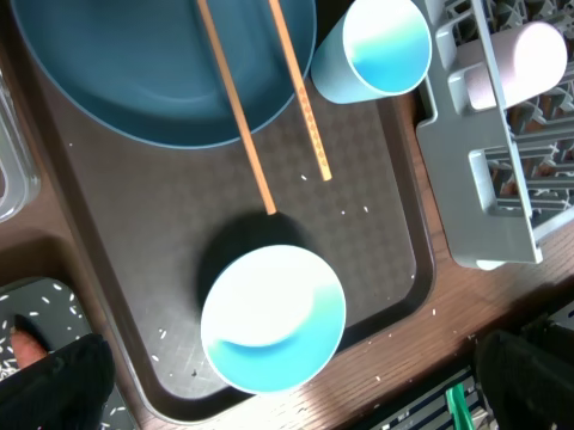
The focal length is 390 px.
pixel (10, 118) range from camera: 252 millimetres.
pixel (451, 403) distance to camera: 409 millimetres.
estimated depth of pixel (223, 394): 341 millimetres.
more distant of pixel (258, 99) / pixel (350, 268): Pixel (350, 268).
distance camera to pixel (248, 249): 342 millimetres.
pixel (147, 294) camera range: 315 millimetres.
